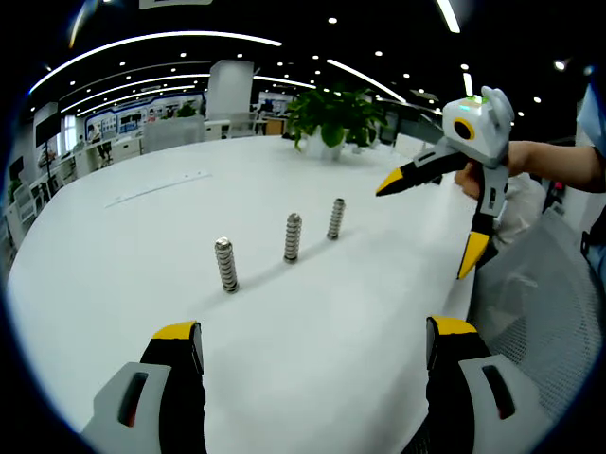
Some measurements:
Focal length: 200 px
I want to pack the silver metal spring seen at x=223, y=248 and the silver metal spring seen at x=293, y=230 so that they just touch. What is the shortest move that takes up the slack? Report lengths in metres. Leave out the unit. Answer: 0.07
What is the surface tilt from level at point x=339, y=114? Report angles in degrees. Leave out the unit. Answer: 75
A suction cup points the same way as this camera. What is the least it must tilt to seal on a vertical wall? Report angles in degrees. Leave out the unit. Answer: 32
